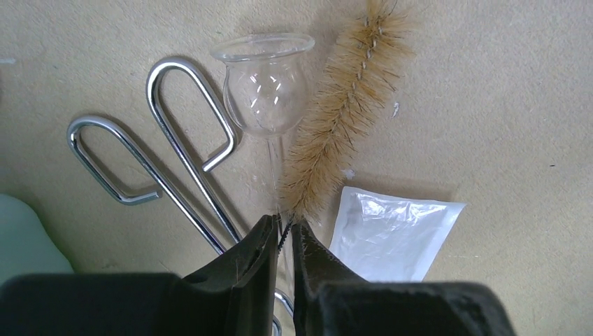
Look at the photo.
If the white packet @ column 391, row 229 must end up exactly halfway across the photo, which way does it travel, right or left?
left
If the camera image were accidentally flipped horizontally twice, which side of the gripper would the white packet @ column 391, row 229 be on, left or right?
right
